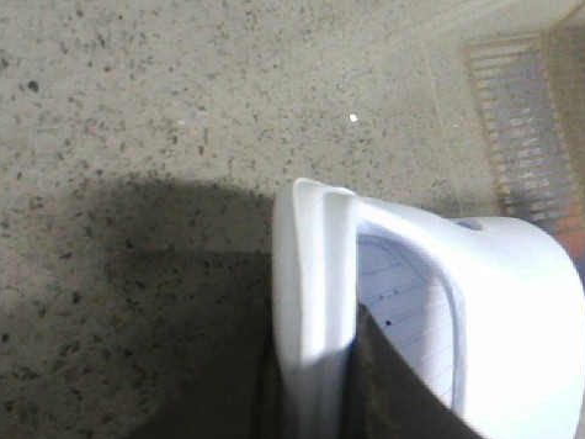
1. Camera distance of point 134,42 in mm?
181 millimetres
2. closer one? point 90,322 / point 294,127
Point 90,322
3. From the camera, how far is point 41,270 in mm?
143 millimetres
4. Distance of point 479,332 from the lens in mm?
158 millimetres
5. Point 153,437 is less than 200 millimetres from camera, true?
Yes
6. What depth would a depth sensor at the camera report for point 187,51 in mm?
199 millimetres
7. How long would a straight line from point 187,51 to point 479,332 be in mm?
126 millimetres
